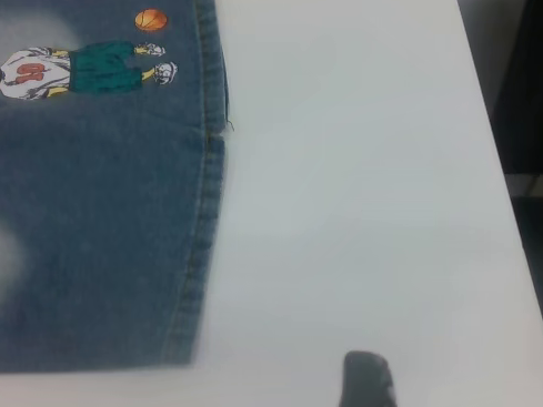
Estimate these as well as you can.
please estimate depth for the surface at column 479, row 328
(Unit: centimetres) Maybe 44.6 cm.
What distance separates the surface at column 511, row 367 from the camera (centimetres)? It's about 43.1 cm away.
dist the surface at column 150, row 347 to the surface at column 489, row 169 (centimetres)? About 28.8 cm.
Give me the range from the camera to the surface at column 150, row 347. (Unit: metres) It's about 0.428 m away.
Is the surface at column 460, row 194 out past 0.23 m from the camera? yes
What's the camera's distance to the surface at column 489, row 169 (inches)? Estimated at 20.6 in.
